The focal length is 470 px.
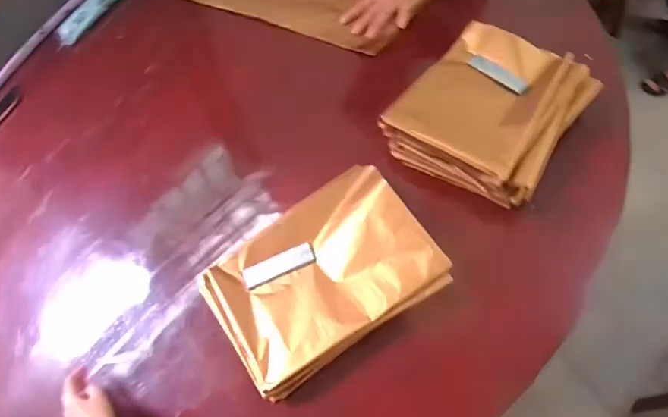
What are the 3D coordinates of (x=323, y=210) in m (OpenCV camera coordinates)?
(-0.014, 0.003, 0.590)

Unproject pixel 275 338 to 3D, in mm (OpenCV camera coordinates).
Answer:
(-71, 141, 513)

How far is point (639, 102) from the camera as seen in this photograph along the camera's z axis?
1457 millimetres

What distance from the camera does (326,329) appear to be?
505mm

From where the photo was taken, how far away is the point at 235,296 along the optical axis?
1.809 ft

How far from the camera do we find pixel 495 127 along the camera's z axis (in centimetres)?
56.9

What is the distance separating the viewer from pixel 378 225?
1.818ft

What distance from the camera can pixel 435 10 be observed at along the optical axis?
0.99 m

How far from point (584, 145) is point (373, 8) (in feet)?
1.40

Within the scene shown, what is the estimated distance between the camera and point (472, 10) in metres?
0.93

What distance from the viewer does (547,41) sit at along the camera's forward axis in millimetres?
724

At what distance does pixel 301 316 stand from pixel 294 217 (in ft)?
0.42

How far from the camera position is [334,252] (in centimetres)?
55.9

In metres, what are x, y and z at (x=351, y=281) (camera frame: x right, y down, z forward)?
(0.019, 0.083, 0.539)
